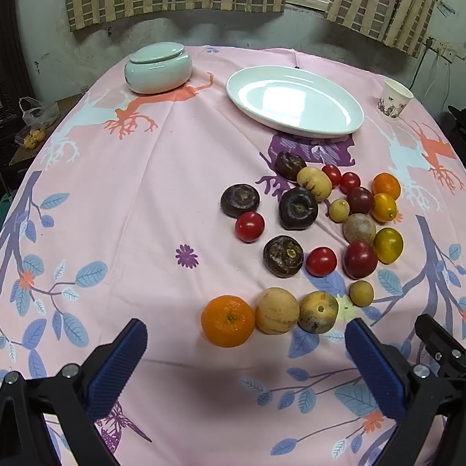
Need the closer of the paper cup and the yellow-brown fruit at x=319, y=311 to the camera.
The yellow-brown fruit.
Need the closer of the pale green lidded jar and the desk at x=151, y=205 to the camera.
The desk.
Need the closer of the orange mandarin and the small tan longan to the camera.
The orange mandarin.
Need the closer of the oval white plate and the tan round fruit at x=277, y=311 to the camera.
The tan round fruit.
